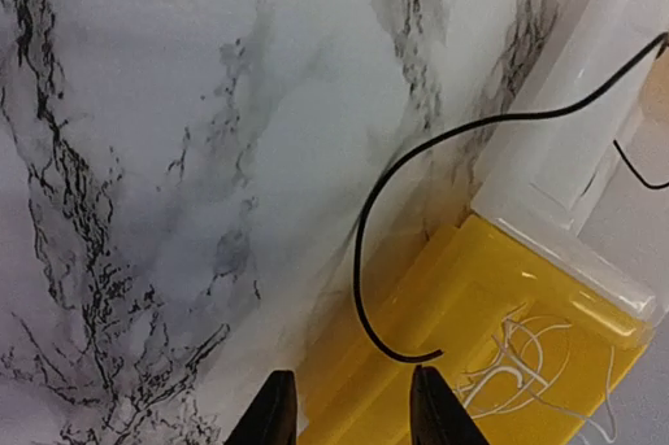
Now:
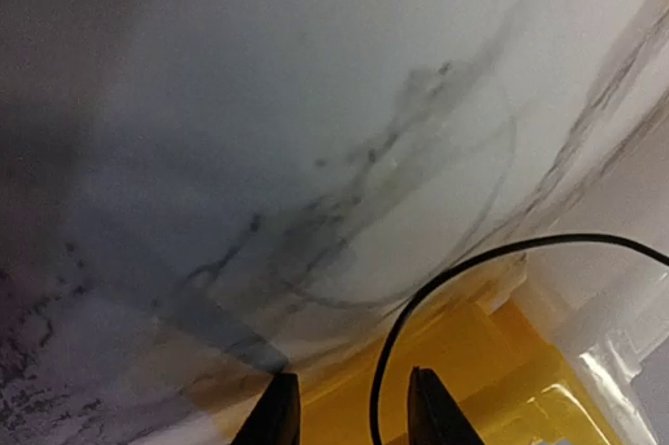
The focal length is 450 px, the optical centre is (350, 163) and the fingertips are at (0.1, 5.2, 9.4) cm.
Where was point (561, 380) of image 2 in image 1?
[491, 242]
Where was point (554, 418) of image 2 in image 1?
[508, 280]
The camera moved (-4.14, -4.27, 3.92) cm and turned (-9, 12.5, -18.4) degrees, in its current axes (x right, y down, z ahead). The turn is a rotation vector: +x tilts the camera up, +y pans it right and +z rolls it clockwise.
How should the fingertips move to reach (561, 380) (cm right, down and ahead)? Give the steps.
Match in image 1: (491, 242)
Lens distortion: too large to triangulate
Depth: about 8.6 cm
Right of the camera: about 4.8 cm
Down from the camera: about 4.9 cm
From the fingertips = (right, down, depth) - fingertips = (4.8, 4.9, 8.6) - (0.1, 5.2, 9.4) = (4.7, -0.3, -0.8) cm
If I closed now, would that point be between the fingertips? maybe
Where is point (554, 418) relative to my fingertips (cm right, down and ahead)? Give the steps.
Match in image 1: (508, 280)
Lens distortion: too large to triangulate
Depth: about 8.9 cm
Right of the camera: about 4.9 cm
Down from the camera: about 6.2 cm
From the fingertips = (right, down, depth) - fingertips = (4.9, 6.2, 8.9) - (0.1, 5.2, 9.4) = (4.8, 1.0, -0.5) cm
If I closed now, would that point be between the fingertips? maybe
